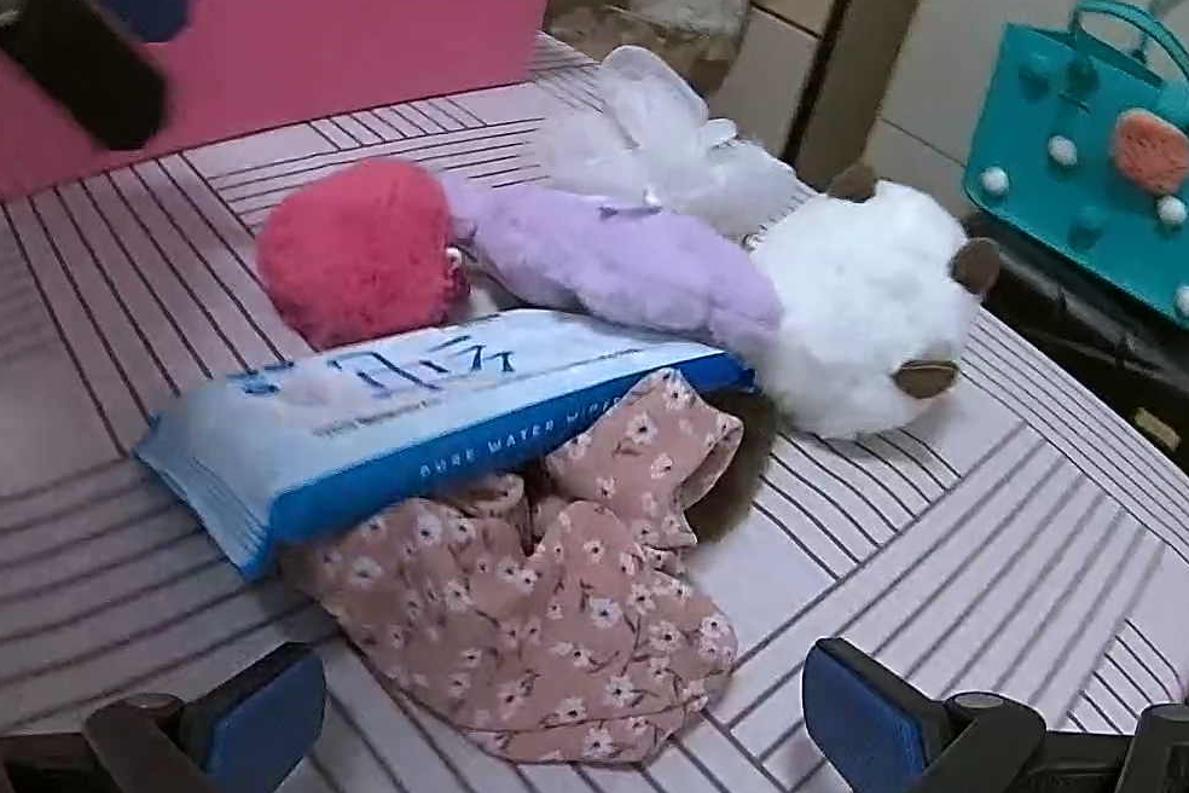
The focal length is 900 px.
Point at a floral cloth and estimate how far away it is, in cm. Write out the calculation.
Location: (550, 627)
Edge pixels: (502, 474), (642, 761)
Span in pixels = sqrt((642 - 502)^2 + (761 - 474)^2) = 319 px
Physical span: about 6.4 cm
Depth = focal length * physical span / span in pixels = 900 * 6.4 / 319 = 18.1 cm
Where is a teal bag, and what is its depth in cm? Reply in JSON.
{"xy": [1073, 109], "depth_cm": 70.6}
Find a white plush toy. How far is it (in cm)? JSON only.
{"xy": [879, 278], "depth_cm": 23.4}
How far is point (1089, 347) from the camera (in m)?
0.74
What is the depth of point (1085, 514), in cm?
27.3
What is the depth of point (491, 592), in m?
0.16
